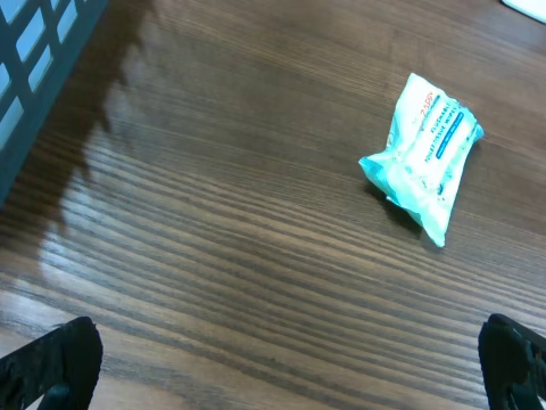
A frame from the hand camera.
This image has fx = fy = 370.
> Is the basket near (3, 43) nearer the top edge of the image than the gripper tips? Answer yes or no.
Yes.
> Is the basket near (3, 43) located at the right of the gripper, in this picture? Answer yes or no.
no
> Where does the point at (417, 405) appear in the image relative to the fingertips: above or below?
In the image, the point at (417, 405) is below the fingertips.
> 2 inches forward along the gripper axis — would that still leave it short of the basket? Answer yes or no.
yes
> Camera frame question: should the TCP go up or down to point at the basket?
Camera frame says up.
